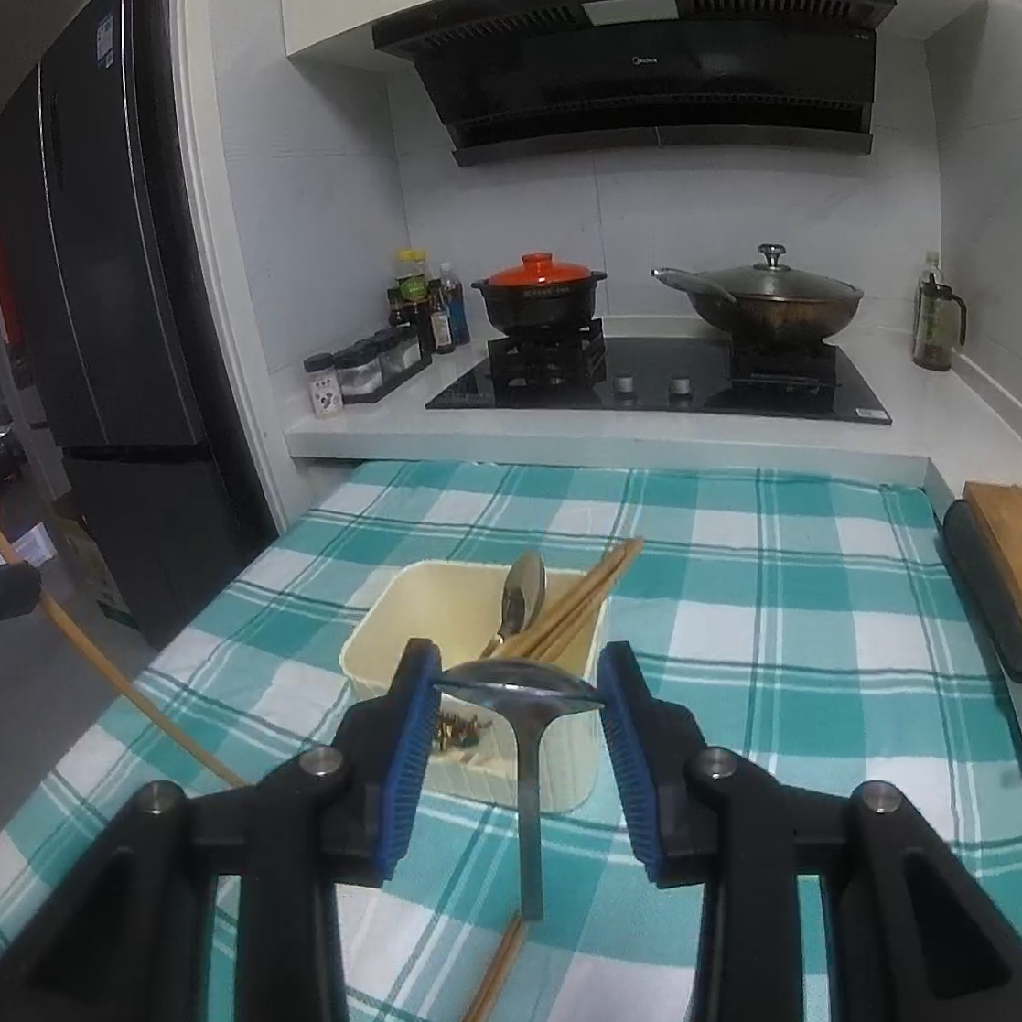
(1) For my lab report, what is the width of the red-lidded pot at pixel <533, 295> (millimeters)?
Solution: 202 millimeters
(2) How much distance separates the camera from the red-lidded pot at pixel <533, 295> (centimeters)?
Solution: 92.3 centimeters
